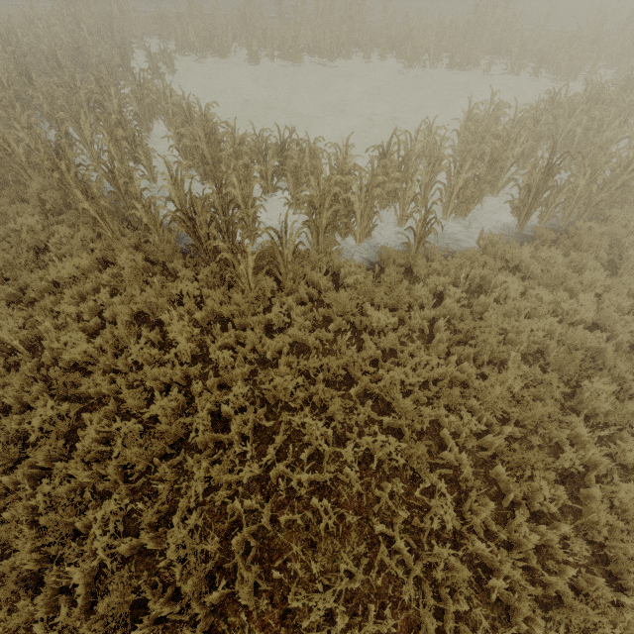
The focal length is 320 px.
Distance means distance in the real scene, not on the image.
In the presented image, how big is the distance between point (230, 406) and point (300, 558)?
2.15 meters

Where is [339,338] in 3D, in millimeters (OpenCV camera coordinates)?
(398, 380, 5660)

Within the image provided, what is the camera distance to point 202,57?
15.4 metres

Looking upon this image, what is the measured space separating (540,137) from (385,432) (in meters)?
9.50

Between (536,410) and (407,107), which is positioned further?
(407,107)

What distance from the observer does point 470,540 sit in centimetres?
393

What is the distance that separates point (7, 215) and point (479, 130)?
12269mm

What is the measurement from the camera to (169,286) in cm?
644

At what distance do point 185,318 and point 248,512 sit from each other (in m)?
3.25

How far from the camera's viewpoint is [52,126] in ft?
33.4

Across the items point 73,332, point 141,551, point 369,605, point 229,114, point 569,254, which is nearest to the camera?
point 369,605

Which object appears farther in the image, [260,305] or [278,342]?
[260,305]

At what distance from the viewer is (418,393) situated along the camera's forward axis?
5.05 metres

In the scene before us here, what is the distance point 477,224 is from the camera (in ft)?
26.5

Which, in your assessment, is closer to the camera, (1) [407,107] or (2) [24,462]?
(2) [24,462]

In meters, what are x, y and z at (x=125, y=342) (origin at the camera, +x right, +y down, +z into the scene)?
(-3.42, 0.45, 5.66)

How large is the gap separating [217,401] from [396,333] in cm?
312

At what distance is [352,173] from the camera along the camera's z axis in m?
7.35

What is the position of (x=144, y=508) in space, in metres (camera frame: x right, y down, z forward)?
(-2.23, 2.47, 4.09)

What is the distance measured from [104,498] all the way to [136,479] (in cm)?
43

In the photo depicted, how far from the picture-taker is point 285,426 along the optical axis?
4820 millimetres

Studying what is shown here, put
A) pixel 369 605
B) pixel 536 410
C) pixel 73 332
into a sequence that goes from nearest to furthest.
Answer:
pixel 369 605
pixel 536 410
pixel 73 332

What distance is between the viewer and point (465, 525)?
4176 millimetres
